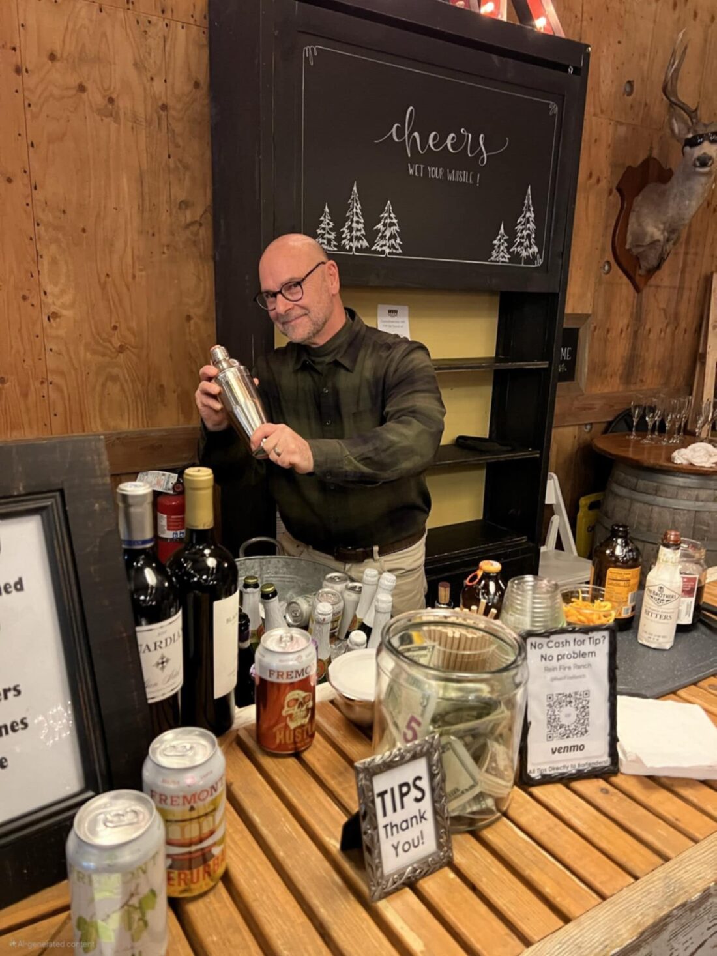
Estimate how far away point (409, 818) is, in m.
0.693
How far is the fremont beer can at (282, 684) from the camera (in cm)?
87.5
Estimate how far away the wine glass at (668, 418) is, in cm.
343.6
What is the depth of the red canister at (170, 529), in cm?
109.3
